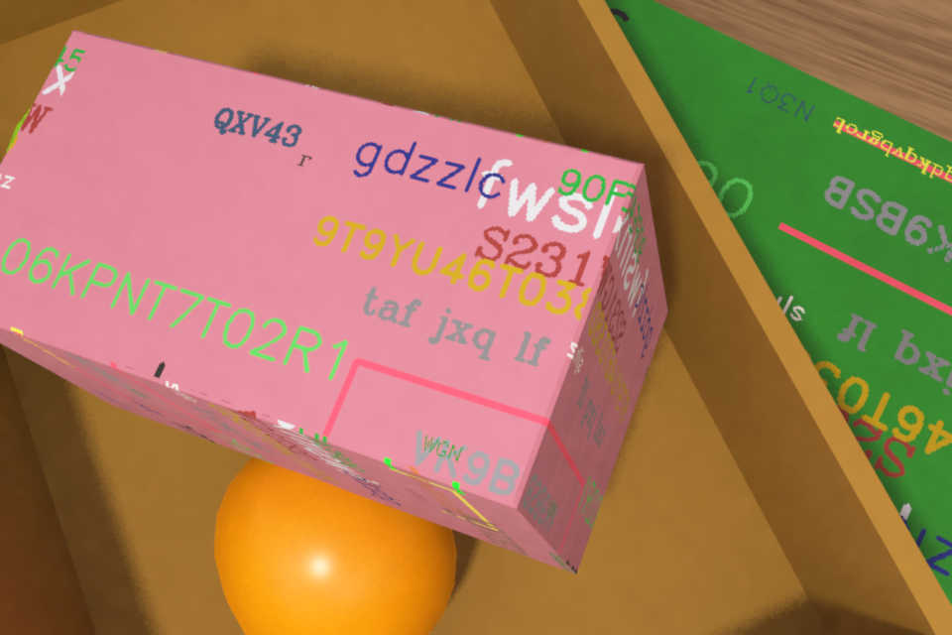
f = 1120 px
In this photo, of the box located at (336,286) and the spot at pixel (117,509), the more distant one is the spot at pixel (117,509).
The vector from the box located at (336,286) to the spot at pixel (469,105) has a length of 18.2 centimetres.
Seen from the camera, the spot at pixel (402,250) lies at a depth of 20.2 centimetres.
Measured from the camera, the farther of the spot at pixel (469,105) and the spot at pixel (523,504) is the spot at pixel (469,105).
